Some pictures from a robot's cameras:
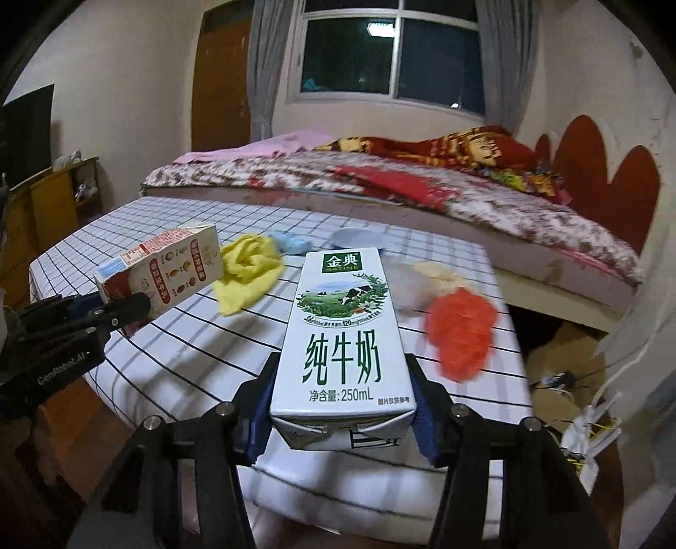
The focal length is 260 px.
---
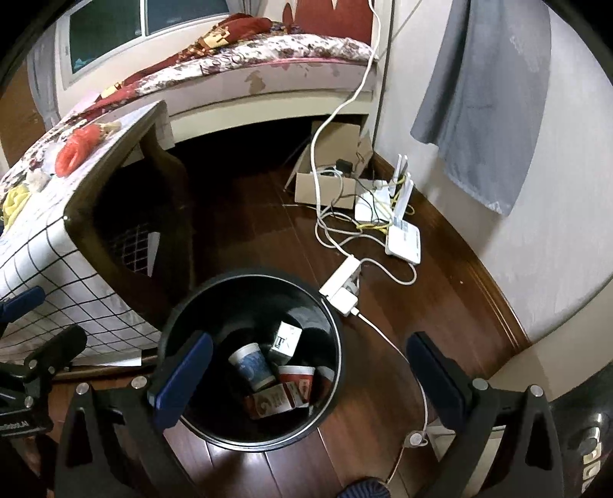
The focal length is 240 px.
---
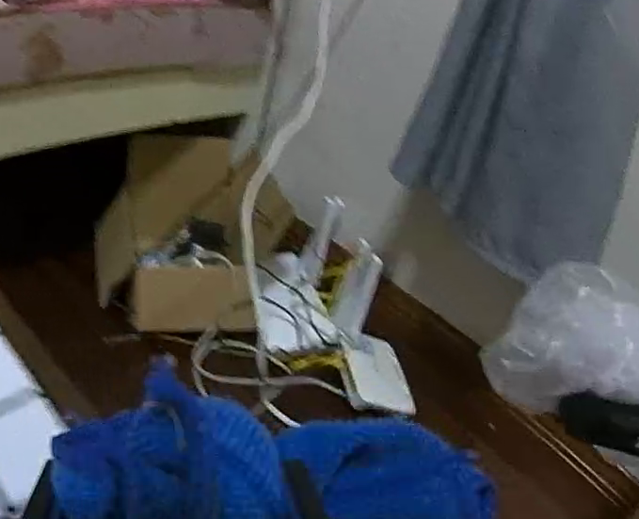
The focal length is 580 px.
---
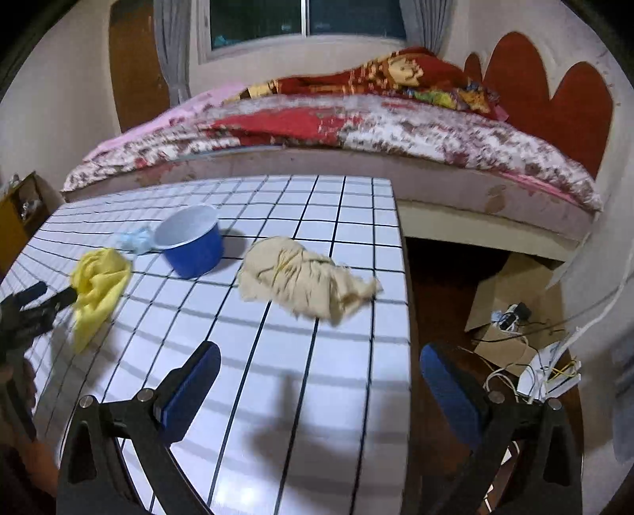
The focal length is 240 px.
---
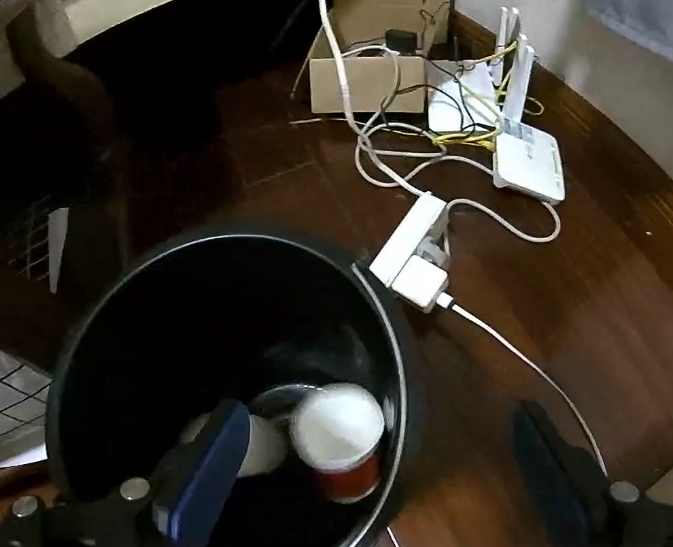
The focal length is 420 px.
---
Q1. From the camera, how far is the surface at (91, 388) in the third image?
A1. 0.735 meters from the camera.

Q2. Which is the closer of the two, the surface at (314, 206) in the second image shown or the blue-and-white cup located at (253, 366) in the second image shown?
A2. The closer one is the blue-and-white cup located at (253, 366) in the second image shown.

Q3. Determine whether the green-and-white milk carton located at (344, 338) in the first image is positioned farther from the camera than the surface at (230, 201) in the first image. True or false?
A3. False.

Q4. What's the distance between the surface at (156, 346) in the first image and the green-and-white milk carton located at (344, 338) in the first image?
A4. Around 0.239 meters, point to point.

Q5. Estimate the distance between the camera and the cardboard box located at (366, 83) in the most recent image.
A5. The depth is 0.651 meters.

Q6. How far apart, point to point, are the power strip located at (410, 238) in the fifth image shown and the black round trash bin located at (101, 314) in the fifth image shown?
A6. About 0.336 meters, straight-line.

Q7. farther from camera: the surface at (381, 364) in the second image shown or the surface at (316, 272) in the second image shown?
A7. It's the surface at (316, 272) in the second image shown.

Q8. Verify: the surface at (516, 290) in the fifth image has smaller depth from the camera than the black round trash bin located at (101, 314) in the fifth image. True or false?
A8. False.

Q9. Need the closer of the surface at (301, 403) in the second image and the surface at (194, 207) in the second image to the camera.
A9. Pretty sure it's the surface at (301, 403) in the second image.

